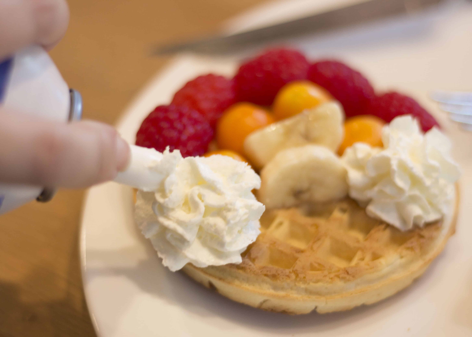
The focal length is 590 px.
What depth does the camera see the waffle near column 324, row 260 at? Roughly is fine. Answer: 184 mm
Judging from the image, how far is the white plastic nozzle near column 141, row 169 from the swirl of whipped cream near column 200, row 210? Roughly is fine. Answer: 23 mm
What's the distance between the raspberry near column 175, row 130 and the banana slice near column 297, row 133? Roughly is fine. Answer: 41 mm
please estimate depth for the white plastic nozzle near column 141, row 169
Roughly is fine. Answer: 159 mm
Give me the depth of the swirl of whipped cream near column 200, row 210. Roughly is fine. Answer: 171 mm
What is the distance between the camera and the banana slice near column 297, row 133? Roughly is fine. Answer: 201 mm
Estimate the camera's range to the raspberry near column 175, row 130. Roughly is fine. Answer: 196 mm
need distance point column 325, row 123 to the waffle near column 324, row 260
Roughly is fine. Answer: 47 mm
